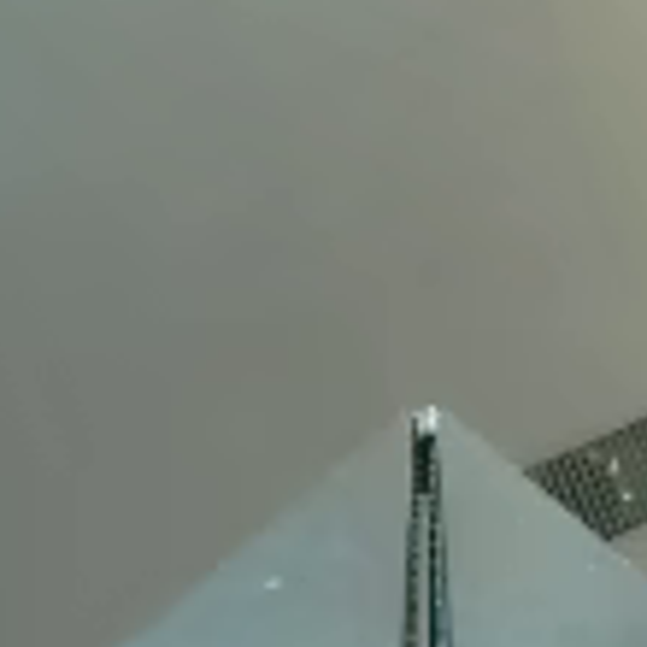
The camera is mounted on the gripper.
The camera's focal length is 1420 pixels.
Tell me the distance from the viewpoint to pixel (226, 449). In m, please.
0.471 m
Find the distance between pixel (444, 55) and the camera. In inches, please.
21.2 in
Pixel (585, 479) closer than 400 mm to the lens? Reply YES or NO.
NO
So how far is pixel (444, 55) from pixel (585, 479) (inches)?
6.6 in
